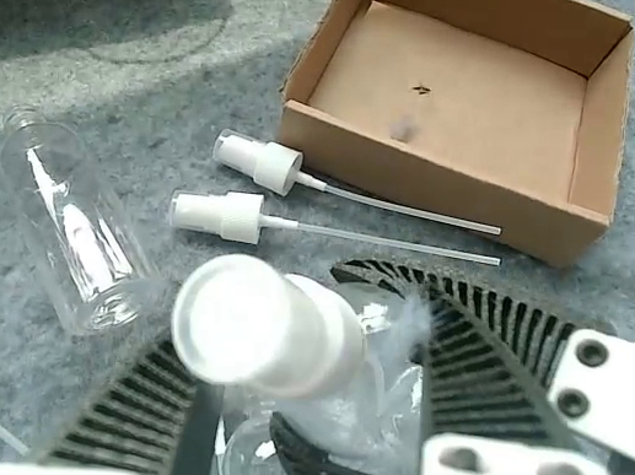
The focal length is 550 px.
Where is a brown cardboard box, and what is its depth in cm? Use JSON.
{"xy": [456, 102], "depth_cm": 31.3}
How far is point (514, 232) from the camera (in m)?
0.257
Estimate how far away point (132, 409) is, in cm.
9.5
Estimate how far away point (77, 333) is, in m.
0.230
